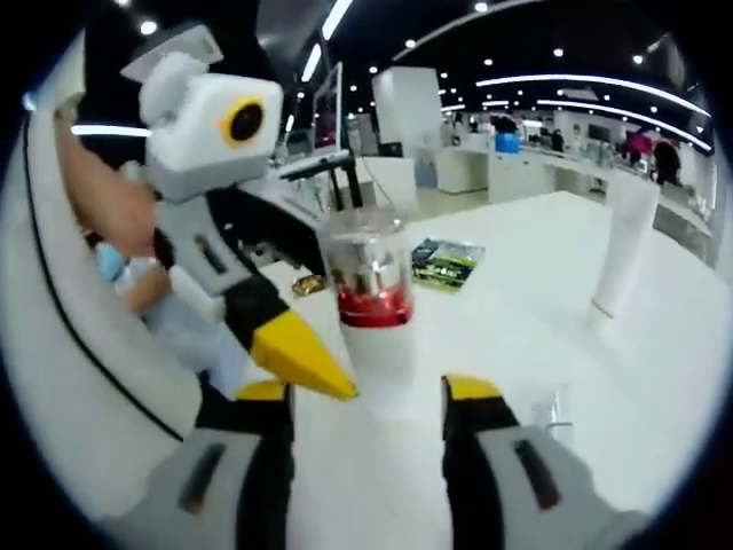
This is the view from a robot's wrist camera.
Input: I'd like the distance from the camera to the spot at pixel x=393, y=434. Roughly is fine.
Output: 0.16 meters
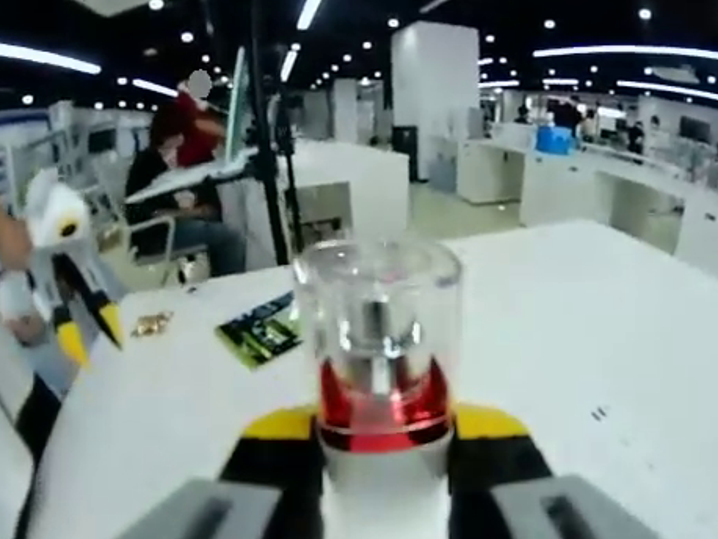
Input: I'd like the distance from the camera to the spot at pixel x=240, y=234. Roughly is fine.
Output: 1.67 meters
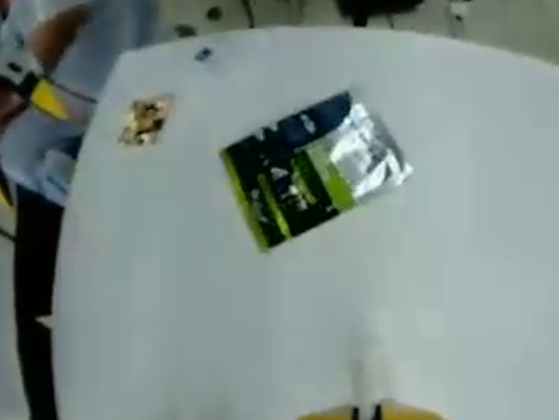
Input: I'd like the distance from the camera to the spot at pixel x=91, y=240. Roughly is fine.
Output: 0.36 meters
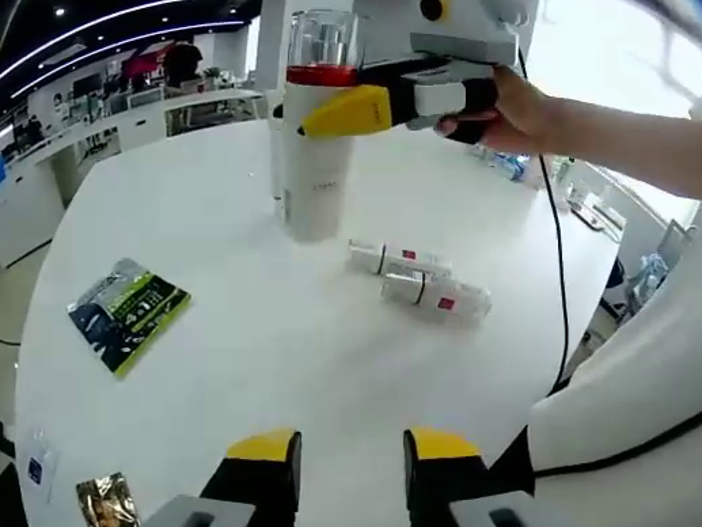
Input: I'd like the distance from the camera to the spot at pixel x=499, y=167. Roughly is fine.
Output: 0.84 meters
